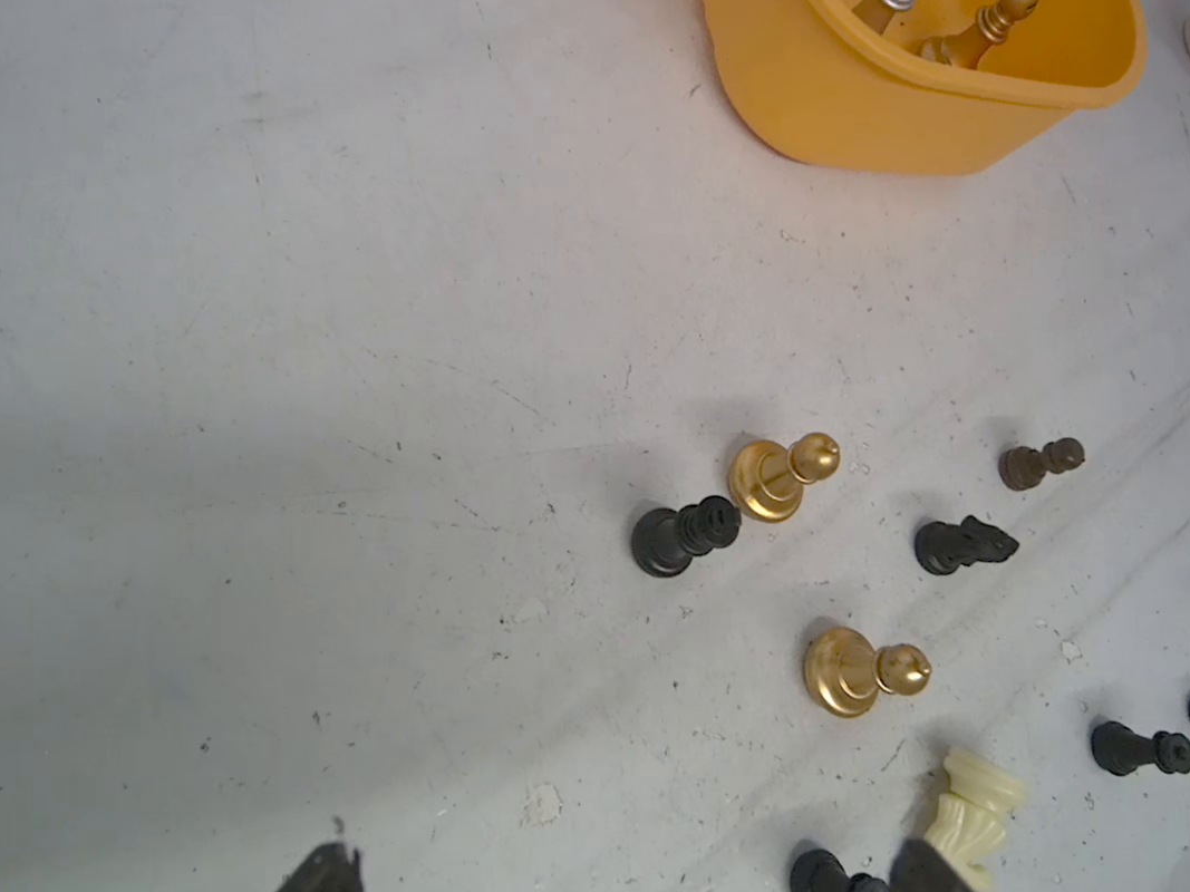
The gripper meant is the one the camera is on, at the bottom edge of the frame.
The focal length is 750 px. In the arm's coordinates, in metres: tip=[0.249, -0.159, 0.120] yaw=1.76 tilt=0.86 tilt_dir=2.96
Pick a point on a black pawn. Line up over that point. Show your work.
Black pawn: at (838, 884)
Spot straight below the gripper: (443, 791)
Offset right in the picture ≈ 0.106 m
Offset up in the picture ≈ -0.025 m
Picture right, in the arm's axes = (cos(yaw), sin(yaw)) = (cos(1.76), sin(1.76)) = (-0.188, 0.982)
Picture up, in the arm's axes = (-sin(yaw), cos(yaw)) = (-0.982, -0.188)
Move = offset right × picture right + offset up × picture up = 0.106 × (-0.188, 0.982) + (-0.025) × (-0.982, -0.188) = (0.005, 0.109) m
Goal = tip + move = (0.249, -0.159) + (0.005, 0.109) = (0.254, -0.050) m
Length of the move = √(0.005² + 0.109²) = 0.109 m
Lined up to begin with (within 0.02 m)? 0.109 ≥ 0.02, so no
